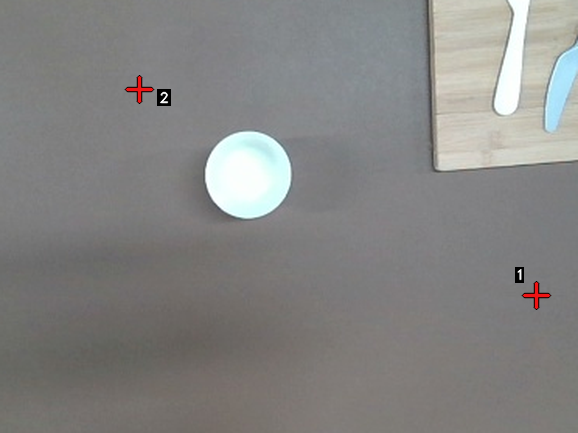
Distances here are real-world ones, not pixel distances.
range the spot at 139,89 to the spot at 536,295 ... 18.3in
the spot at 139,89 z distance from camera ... 24.0in
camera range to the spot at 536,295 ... 25.2in
